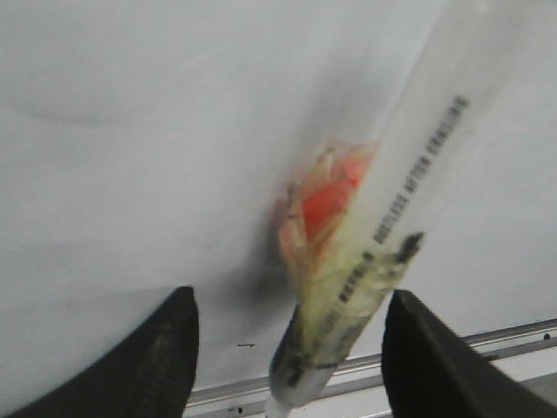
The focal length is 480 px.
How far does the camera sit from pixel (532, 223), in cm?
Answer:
14.8
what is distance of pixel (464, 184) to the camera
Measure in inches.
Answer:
4.9
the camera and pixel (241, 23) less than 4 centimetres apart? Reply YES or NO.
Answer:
NO
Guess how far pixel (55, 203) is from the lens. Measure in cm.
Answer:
9.5
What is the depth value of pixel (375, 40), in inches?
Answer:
3.4
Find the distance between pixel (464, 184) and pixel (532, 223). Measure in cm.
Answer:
3.9
